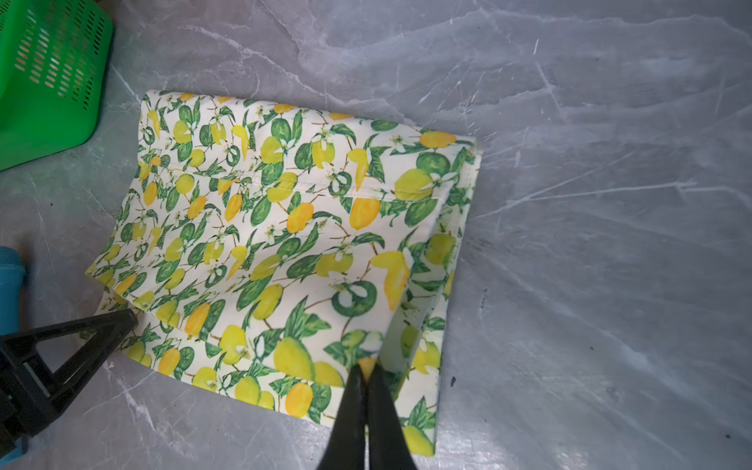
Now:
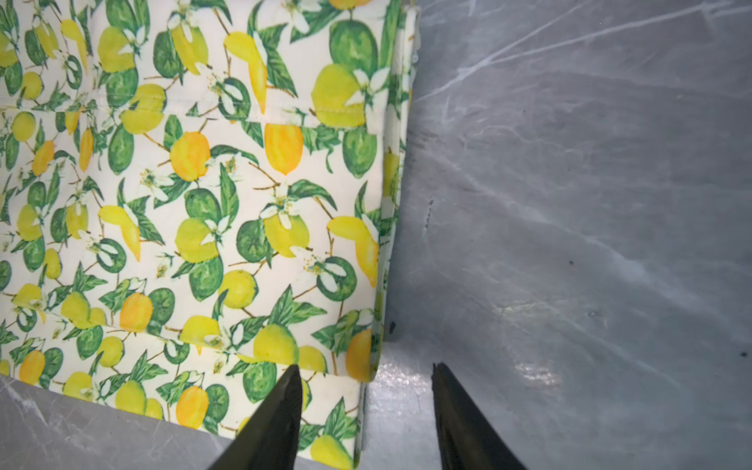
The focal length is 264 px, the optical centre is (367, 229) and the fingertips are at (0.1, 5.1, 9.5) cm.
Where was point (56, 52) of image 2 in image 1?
[222, 141]
